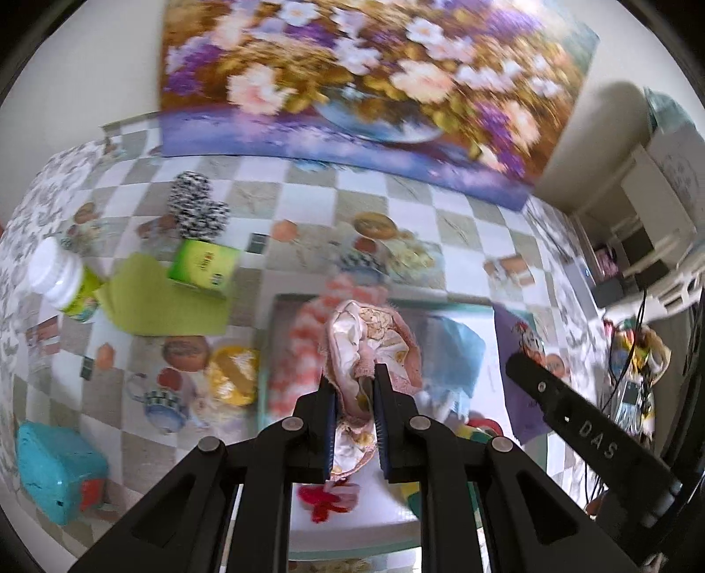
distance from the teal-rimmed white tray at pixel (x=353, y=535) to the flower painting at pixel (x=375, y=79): 488 millimetres.
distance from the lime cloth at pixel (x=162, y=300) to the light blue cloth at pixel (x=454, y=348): 292 millimetres.
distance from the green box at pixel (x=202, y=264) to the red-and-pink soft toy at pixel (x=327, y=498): 233 millimetres.
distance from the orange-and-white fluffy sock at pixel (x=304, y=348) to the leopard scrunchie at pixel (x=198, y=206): 198 millimetres.
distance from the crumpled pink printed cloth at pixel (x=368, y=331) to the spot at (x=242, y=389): 134 millimetres.
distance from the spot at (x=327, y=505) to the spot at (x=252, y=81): 454 millimetres.
